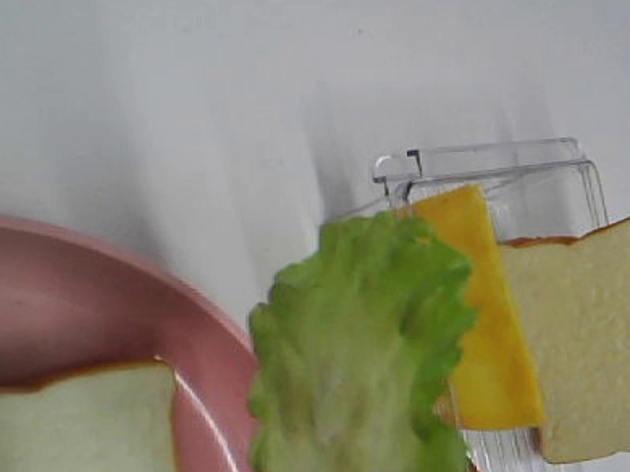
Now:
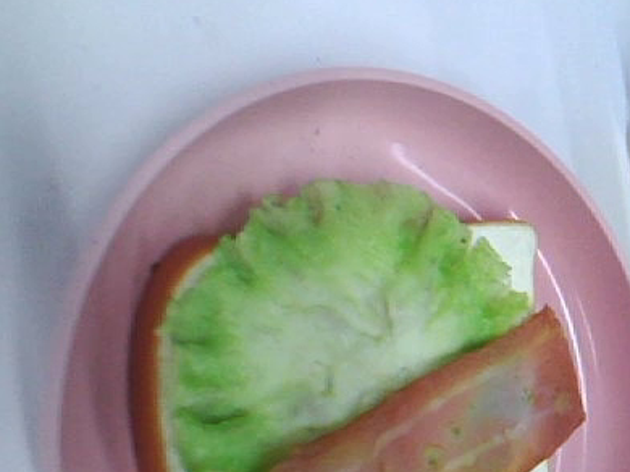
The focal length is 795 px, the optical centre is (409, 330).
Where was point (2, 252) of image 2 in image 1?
out of view
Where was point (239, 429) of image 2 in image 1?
out of view
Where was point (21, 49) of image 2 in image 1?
out of view
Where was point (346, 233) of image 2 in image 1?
out of view
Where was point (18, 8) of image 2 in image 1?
out of view
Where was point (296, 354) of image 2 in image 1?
out of view
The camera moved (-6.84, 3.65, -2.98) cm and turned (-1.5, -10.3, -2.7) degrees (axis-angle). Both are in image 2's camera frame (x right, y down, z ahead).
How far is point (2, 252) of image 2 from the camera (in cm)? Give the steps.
In image 1: out of view, so can't triangulate
Depth by eye ~ 19.8 cm
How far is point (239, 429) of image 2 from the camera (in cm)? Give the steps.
In image 1: out of view, so can't triangulate
Depth by eye ~ 20.3 cm
